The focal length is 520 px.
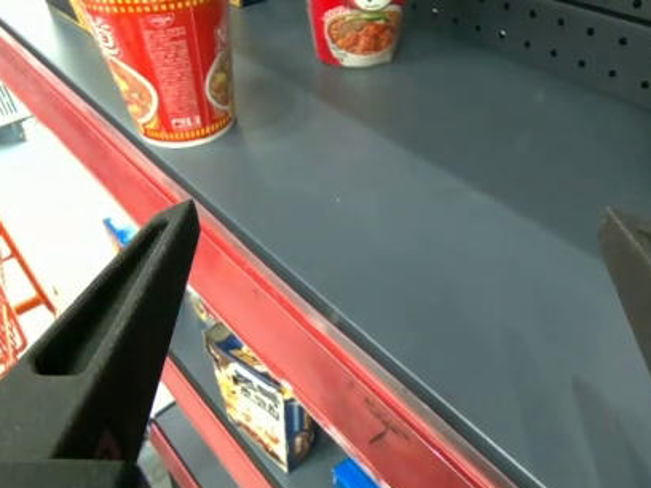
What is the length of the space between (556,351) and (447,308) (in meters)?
0.056

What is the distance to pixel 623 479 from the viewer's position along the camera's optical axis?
0.202 meters

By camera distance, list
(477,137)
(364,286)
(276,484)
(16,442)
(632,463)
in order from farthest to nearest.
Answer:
(276,484) > (477,137) > (364,286) > (632,463) > (16,442)

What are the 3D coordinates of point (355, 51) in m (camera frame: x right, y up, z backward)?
(0.026, 0.167, -0.450)

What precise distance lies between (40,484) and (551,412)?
0.212 metres

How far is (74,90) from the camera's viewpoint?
1.492 feet

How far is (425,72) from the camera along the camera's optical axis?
0.442m

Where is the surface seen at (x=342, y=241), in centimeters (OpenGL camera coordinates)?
(1.0, 0.2, -30.5)

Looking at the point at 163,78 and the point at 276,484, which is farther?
the point at 276,484

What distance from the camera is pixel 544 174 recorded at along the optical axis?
33.3 cm

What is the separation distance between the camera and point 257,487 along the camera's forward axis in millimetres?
639

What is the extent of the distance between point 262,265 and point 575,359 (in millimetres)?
170

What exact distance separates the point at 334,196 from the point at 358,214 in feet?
0.074

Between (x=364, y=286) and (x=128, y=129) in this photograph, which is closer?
(x=364, y=286)

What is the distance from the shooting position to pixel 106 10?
305mm

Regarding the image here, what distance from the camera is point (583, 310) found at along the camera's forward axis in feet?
0.853

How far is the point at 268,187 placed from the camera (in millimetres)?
343
